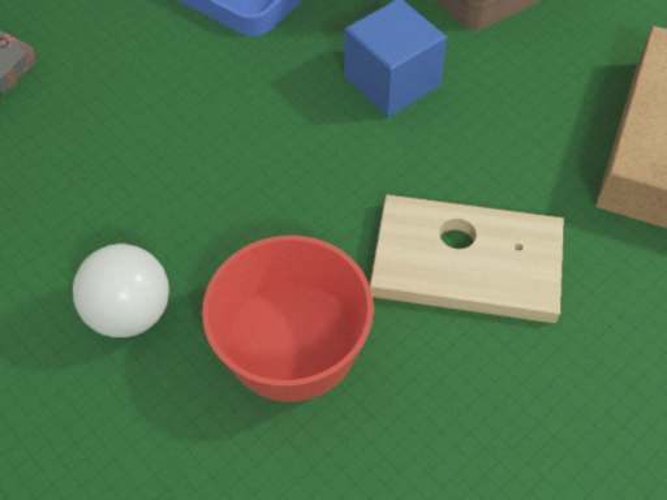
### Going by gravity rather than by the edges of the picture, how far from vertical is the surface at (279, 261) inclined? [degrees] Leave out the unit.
11

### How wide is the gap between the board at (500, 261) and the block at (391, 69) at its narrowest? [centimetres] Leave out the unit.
5.5

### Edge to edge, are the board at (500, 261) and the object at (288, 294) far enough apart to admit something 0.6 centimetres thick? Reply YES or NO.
YES

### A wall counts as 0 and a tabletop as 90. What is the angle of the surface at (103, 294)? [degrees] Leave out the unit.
54

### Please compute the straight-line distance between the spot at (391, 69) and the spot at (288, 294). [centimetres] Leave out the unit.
12.1

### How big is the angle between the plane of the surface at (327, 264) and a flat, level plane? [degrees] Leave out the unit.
79

